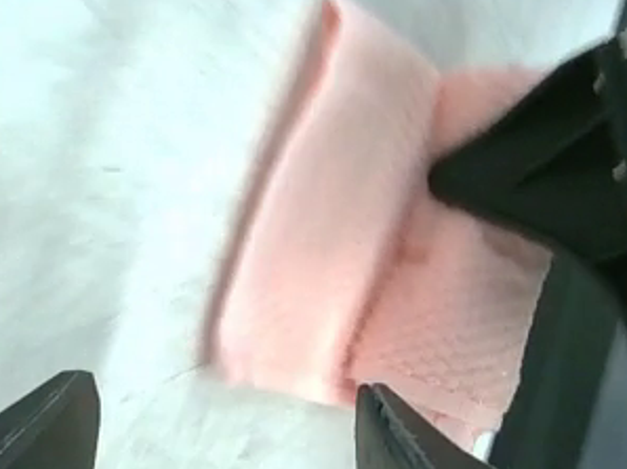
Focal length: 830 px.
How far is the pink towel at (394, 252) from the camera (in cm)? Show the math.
Physical size ≈ 12.2 cm
Edges: (345, 403), (452, 75)
Size in the image = √((452 − 345)² + (403 − 75)²) = 345 px
Depth = focal length × physical size ÷ size in the image = 830 × 12.2 ÷ 345 = 29.4 cm
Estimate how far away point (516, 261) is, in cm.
26.3
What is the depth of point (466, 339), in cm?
26.6
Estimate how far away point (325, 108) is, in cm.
25.9
